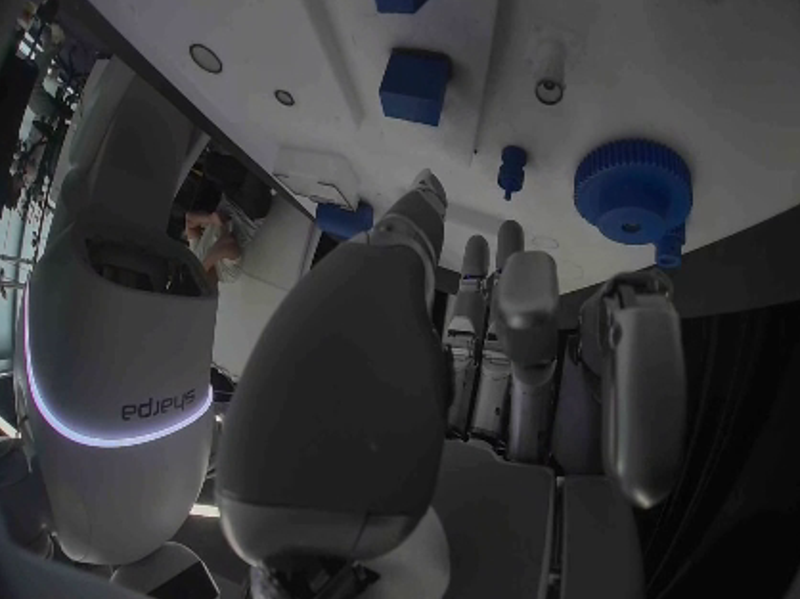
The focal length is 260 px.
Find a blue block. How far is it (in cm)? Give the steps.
Location: (414, 83)
Endpoints: (407, 119), (421, 51)
Size in the image = sqrt((421 - 407)^2 + (119 - 51)^2) = 69 px
True size ≈ 2.1 cm
Depth = focal length * true size / size in the image = 260 * 2.1 / 69 = 7.9 cm
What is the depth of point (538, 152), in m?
0.12
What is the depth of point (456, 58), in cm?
7.6
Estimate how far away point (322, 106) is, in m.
0.12
